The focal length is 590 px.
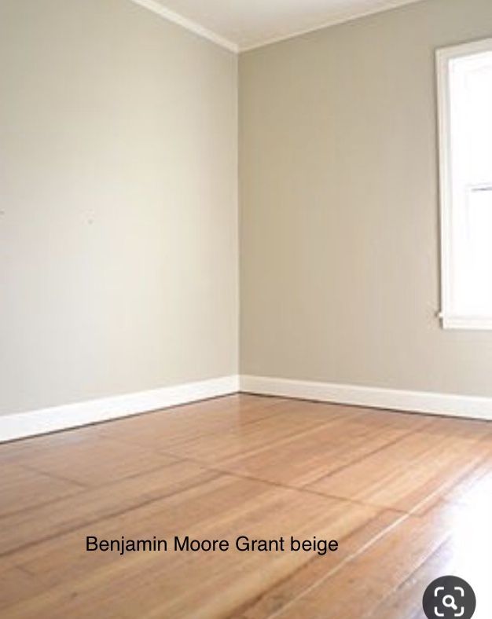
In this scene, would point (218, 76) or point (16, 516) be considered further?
point (218, 76)

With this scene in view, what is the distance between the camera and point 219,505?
7.18ft

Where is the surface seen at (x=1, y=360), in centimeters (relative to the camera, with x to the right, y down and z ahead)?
(-132, 28, 316)

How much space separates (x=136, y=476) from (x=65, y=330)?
4.13 ft

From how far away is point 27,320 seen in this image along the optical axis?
329 cm

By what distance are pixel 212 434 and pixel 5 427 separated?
1.13 metres

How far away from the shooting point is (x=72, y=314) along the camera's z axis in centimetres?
354

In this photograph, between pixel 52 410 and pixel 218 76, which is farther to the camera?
pixel 218 76

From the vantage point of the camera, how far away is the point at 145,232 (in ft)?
13.1

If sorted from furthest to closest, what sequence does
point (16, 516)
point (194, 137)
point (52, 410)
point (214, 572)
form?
point (194, 137)
point (52, 410)
point (16, 516)
point (214, 572)

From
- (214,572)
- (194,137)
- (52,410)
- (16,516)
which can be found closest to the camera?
(214,572)

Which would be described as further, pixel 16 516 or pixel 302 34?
pixel 302 34

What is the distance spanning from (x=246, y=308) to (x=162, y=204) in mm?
1147

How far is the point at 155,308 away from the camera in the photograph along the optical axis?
13.4 feet

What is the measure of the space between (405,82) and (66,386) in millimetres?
2994

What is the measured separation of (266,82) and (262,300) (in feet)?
5.68

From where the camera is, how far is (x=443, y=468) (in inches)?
105

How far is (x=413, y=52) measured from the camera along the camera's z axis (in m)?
3.95

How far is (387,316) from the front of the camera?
4.08 metres

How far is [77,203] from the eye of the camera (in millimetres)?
3562

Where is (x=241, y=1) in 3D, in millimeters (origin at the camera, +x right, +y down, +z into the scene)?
(-30, -2106, 3996)

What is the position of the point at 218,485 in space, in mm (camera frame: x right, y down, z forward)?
(-112, 730, 2422)

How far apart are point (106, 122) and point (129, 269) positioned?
3.11ft
